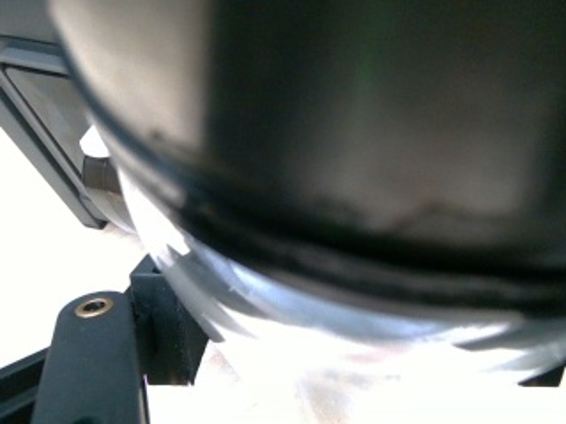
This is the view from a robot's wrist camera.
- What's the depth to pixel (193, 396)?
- 0.187 metres
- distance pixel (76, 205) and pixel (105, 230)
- 0.029 metres
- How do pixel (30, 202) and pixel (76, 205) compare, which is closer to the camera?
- Pixel (76, 205)
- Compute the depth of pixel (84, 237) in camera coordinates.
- 0.237 metres
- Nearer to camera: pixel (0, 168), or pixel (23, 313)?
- Pixel (23, 313)
